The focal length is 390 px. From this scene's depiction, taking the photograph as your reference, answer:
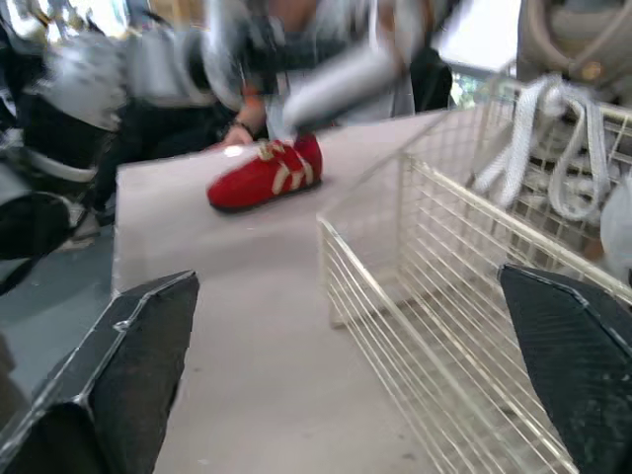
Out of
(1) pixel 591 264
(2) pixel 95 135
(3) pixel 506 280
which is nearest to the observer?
(3) pixel 506 280

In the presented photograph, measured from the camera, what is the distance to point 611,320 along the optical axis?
0.07 m

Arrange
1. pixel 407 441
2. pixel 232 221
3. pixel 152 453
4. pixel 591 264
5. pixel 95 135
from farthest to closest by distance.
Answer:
1. pixel 232 221
2. pixel 95 135
3. pixel 407 441
4. pixel 591 264
5. pixel 152 453

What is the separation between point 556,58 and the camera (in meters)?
0.20

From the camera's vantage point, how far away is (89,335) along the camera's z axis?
0.215 ft

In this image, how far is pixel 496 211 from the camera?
0.19 m

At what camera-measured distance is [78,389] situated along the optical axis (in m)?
0.06

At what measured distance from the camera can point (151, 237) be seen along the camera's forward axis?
1.432 ft

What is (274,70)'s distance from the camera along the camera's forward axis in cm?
27.7

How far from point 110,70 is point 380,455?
345 millimetres

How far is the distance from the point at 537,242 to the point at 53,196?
360 millimetres

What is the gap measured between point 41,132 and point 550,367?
36.8 centimetres

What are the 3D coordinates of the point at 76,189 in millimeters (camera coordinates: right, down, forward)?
(-210, -44, 335)

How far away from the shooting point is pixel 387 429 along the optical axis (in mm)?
238

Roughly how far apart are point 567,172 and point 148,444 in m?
0.22

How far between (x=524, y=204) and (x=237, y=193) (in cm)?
33.1

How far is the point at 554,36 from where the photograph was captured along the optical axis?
20.1 cm

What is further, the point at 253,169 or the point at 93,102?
the point at 253,169

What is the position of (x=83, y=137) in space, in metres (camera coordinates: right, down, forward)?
(-0.193, -0.084, 0.317)

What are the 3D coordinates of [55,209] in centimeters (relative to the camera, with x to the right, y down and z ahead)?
(-22.5, -2.5, 33.1)

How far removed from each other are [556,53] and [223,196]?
1.200 feet

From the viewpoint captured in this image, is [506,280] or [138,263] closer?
[506,280]

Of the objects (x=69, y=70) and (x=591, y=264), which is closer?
(x=591, y=264)
